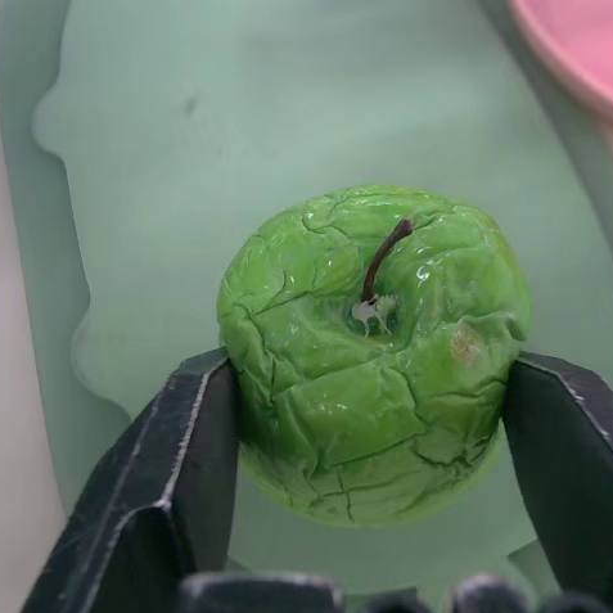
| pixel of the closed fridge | Not in frame. |
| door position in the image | No door in this image. |
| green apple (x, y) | column 373, row 346 |
